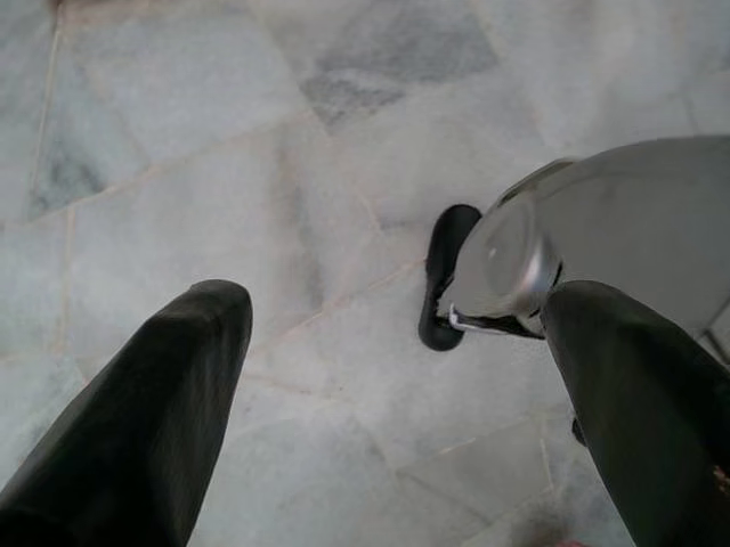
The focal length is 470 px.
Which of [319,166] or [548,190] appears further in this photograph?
[319,166]

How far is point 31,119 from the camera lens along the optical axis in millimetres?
585

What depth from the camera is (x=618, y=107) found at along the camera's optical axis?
586 mm

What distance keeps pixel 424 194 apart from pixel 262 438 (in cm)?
38.6

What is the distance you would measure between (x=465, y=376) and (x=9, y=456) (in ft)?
2.009

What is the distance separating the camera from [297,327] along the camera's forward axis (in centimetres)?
60.1

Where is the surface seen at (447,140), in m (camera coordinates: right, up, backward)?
(0.102, 0.171, -0.586)

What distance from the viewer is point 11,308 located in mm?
598

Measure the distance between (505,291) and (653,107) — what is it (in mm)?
493

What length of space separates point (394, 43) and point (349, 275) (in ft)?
0.983

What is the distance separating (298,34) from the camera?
0.578 metres

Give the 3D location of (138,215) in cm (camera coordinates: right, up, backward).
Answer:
(-29.8, 7.6, -59.6)

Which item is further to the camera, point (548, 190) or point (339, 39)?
point (339, 39)

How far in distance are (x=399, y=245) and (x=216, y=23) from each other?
0.366 m

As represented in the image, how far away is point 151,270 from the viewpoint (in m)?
0.601

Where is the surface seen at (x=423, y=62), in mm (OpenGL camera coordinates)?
(71, 270, -581)

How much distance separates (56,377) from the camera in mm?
604

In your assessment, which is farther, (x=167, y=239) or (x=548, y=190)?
(x=167, y=239)

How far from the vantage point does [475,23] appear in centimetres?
57.8

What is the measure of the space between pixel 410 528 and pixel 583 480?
0.244 meters

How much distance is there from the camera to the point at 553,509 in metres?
0.622
